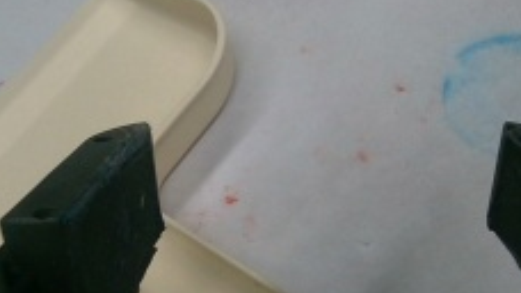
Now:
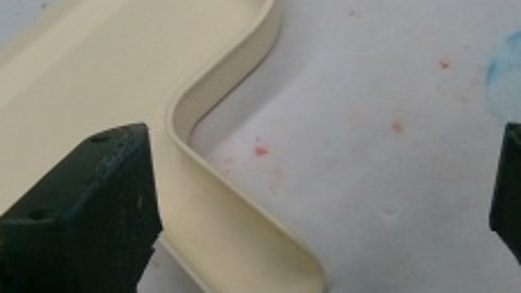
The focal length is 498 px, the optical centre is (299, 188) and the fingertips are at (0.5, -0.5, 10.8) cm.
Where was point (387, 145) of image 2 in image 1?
[354, 176]
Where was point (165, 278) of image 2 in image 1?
out of view
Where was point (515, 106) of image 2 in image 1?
[475, 119]
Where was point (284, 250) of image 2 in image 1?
out of view
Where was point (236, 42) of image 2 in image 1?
[192, 95]
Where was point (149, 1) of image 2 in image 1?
[104, 64]
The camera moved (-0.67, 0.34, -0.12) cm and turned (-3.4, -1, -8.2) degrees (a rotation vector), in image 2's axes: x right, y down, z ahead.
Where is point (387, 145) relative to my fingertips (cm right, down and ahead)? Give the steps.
In image 1: (354, 176)
Lens distortion: small
Without the rotation = (354, 176) rotated by (3.4, 1, 8.2) degrees = (366, 155)
Disparity in x = 366 - 387 = -21 px
Pixels from centre = 366 - 299 = 67 px
Depth = (focal length · move right - pixels from centre · move ahead) / disparity = (498 · (-0.67) - 67 · (-0.12)) / (-21) = (-333.66 - (-8.04)) / (-21) = -325.62 / (-21) = 15.5 cm
Right of the camera = (x - centre x) · depth / focal length = (387 - 299) · 15.5 / 498 = 2.7 cm
Down from the camera = (y - centre y) · depth / focal length = (145 - 188) · 15.5 / 498 = -1.3 cm
Offset = (right, down, depth) - fingertips = (2.7, -1.3, 15.5) - (0.5, -0.5, 10.8) = (2.2, -0.8, 4.7) cm
Between the fingers? no
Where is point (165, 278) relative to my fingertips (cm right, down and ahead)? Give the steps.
In image 1: out of view, so can't triangulate
Depth ≈ 15.3 cm
Right of the camera = (x - centre x) · depth / focal length = (165 - 299) · 15.3 / 498 = -4.1 cm
Down from the camera = (y - centre y) · depth / focal length = (278 - 188) · 15.3 / 498 = 2.8 cm
Offset = (right, down, depth) - fingertips = (-4.1, 2.8, 15.3) - (0.5, -0.5, 10.8) = (-4.6, 3.3, 4.5) cm
Between the fingers? no
